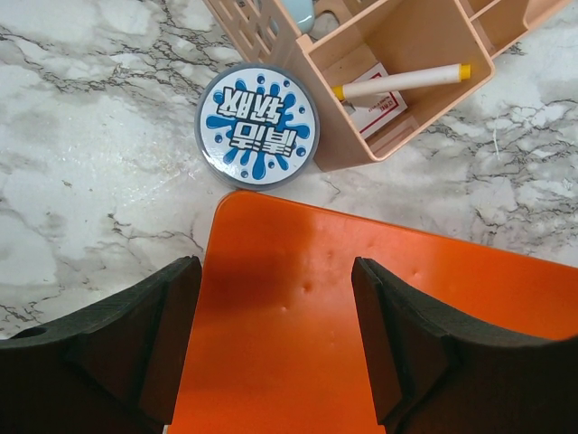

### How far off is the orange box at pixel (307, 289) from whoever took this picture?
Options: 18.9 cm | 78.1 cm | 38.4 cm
18.9 cm

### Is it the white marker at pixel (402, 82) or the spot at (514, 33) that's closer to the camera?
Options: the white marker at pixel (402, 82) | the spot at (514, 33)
the white marker at pixel (402, 82)

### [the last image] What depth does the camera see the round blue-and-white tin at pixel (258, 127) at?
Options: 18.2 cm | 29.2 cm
18.2 cm

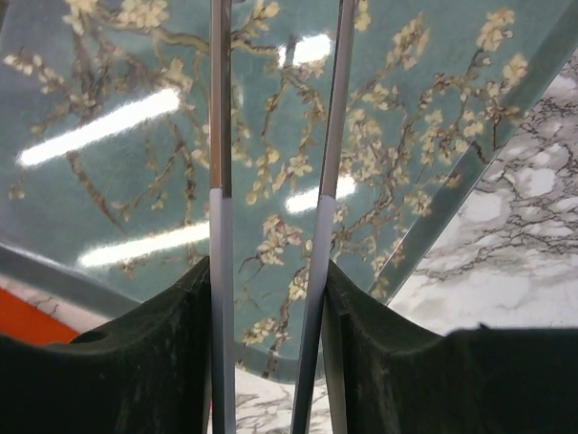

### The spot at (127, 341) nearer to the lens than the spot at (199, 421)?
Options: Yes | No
Yes

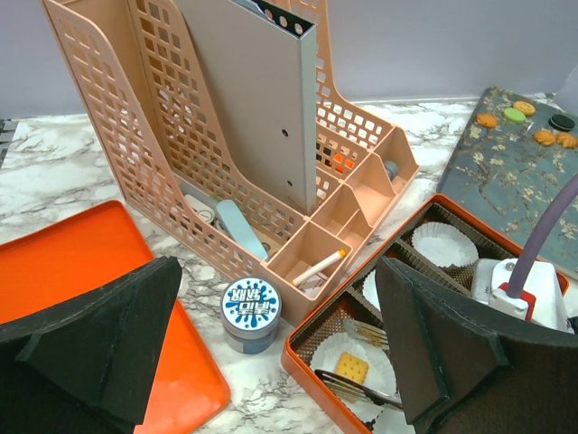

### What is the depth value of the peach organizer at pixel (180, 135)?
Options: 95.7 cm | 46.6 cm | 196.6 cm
46.6 cm

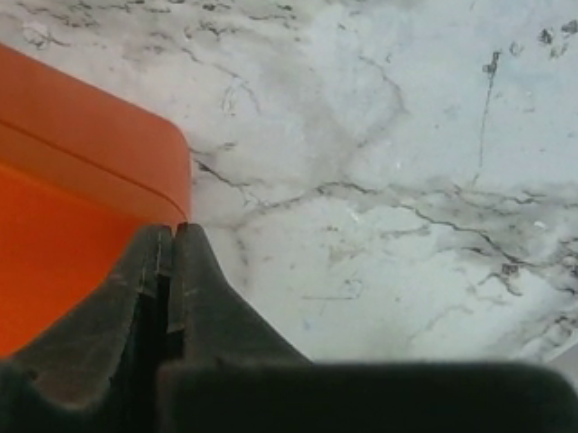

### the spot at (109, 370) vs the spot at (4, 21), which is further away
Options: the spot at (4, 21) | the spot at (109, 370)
the spot at (4, 21)

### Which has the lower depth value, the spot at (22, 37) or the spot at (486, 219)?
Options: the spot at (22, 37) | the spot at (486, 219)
the spot at (22, 37)

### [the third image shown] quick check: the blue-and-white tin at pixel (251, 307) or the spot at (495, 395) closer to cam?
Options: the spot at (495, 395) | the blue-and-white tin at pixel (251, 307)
the spot at (495, 395)

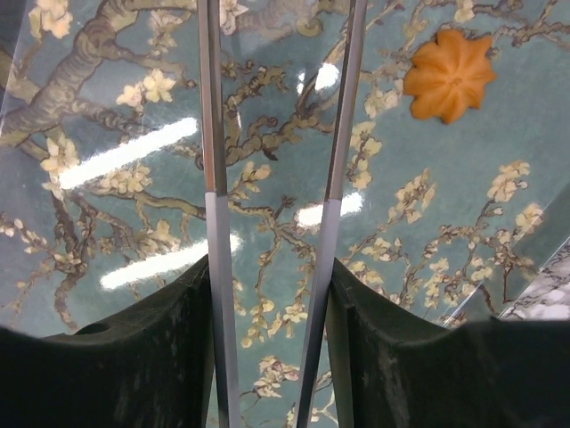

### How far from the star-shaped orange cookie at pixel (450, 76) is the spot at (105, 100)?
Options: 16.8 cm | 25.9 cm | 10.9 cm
16.8 cm

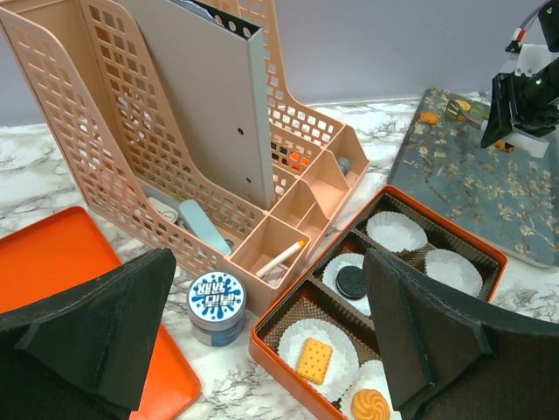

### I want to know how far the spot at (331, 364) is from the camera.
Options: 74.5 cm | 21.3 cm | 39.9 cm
39.9 cm

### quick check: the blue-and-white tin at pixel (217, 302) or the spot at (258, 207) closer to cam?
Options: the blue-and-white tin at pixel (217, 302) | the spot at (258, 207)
the blue-and-white tin at pixel (217, 302)

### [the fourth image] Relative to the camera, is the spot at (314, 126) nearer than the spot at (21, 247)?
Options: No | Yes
No

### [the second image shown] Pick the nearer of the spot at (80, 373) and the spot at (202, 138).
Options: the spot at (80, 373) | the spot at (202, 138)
the spot at (80, 373)

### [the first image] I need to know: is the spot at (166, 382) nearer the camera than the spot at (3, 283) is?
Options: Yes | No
Yes

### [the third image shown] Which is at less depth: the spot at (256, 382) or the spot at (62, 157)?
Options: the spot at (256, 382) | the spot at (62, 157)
the spot at (256, 382)

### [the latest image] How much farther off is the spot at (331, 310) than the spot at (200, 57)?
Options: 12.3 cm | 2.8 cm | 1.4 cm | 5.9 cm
12.3 cm

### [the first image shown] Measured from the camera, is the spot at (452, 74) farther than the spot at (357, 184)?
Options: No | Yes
No

